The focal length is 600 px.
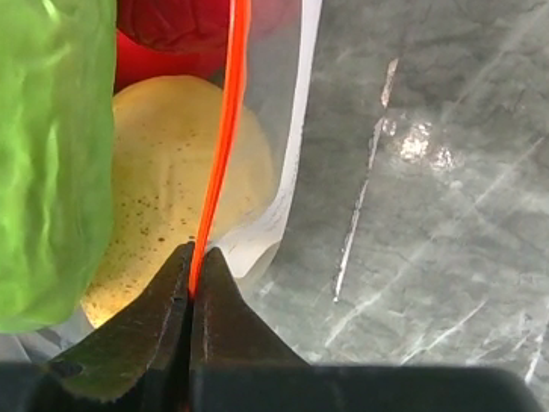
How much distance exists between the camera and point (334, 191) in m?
0.25

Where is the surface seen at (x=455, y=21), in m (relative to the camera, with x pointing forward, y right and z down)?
(0.208, 0.062, -0.063)

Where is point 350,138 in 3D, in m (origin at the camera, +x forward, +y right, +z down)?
(0.238, 0.029, -0.027)

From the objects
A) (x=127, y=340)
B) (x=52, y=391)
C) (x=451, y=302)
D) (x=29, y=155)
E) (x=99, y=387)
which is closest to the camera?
(x=52, y=391)

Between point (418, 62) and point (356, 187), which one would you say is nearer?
point (418, 62)

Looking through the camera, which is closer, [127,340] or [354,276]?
[127,340]

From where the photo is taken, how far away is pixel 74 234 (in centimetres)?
13.4

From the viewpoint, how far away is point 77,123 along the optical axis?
0.12 meters

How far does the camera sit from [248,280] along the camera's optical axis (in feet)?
0.91

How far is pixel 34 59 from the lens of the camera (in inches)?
4.47

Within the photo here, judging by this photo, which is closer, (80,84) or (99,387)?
(99,387)

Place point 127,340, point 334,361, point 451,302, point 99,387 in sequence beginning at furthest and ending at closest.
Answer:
1. point 334,361
2. point 451,302
3. point 127,340
4. point 99,387

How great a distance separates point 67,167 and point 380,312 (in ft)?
0.55

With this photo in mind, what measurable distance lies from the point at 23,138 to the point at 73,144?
11 millimetres

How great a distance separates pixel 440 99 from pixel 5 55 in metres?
0.16

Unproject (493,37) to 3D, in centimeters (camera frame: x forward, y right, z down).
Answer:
(20.4, 7.3, -5.7)

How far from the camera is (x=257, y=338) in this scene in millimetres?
89

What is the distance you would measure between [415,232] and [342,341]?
0.06 metres

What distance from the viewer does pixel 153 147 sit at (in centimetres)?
17.0

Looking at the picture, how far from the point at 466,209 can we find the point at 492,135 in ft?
0.10

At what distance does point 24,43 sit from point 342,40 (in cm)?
14.0

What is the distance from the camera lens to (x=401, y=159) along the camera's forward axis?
232 millimetres

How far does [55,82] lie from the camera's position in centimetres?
11.7
